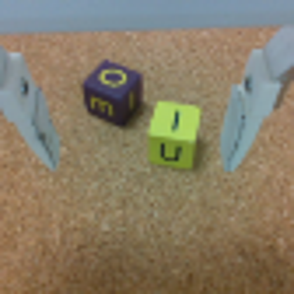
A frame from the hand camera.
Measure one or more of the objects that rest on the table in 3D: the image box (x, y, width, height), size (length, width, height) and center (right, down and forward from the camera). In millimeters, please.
yellow-green letter cube: [147, 102, 53, 66]; [70, 35, 35]; [24, -21, 288] mm
purple letter cube: [84, 60, 60, 66]; [36, 36, 36]; [-26, -42, 303] mm

